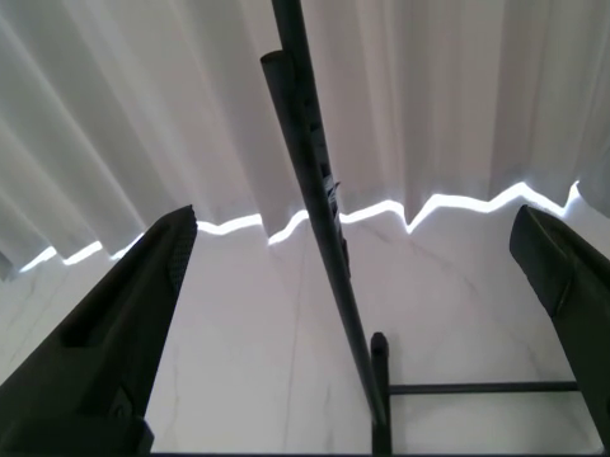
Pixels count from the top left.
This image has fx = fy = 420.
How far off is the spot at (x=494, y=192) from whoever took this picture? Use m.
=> 1.134
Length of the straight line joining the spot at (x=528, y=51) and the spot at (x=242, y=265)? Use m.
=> 0.885
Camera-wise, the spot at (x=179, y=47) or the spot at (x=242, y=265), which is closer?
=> spot at (x=179, y=47)
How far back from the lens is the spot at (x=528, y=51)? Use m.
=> 0.891
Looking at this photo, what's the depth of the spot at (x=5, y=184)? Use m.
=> 1.187
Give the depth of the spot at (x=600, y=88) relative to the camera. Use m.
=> 0.932
